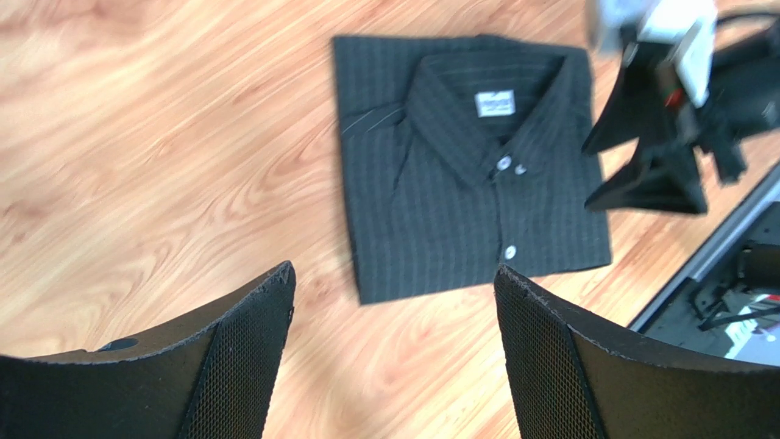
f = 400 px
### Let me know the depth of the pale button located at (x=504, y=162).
~36.5 centimeters

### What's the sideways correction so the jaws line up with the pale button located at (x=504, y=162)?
Right: 10.0 centimeters

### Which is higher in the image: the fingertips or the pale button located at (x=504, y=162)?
The pale button located at (x=504, y=162)

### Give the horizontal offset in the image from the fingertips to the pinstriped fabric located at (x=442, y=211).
Right: 4.5 centimeters

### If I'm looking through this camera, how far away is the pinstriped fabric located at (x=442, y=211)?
~38.1 centimeters

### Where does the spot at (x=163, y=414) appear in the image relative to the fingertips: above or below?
Below

